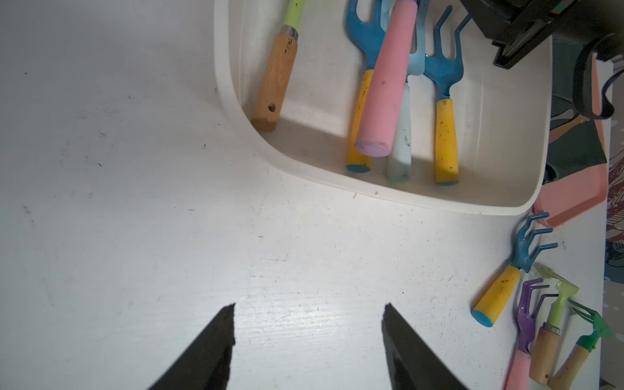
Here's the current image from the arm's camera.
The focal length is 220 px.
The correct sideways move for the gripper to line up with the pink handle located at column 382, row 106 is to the right.
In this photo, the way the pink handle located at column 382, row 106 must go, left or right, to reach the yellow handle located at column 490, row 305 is right.
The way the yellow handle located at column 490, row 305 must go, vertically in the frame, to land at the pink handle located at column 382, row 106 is up.
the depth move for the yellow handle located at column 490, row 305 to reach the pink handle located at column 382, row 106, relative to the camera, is closer
